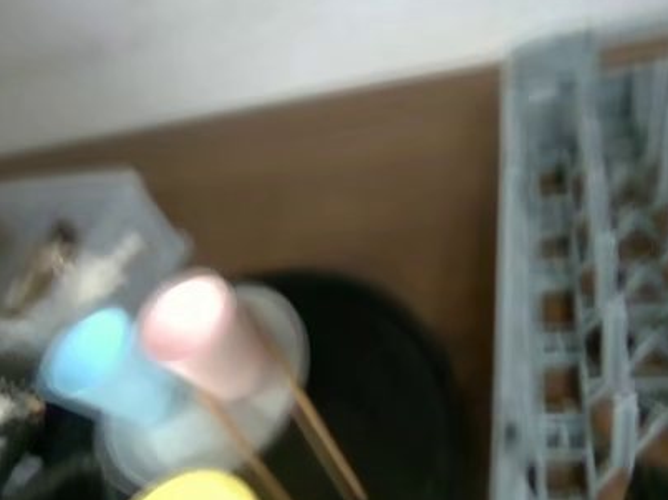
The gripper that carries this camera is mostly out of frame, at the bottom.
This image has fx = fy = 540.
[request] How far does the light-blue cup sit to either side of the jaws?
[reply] 19.4 cm to the left
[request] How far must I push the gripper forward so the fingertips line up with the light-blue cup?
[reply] 25.5 cm
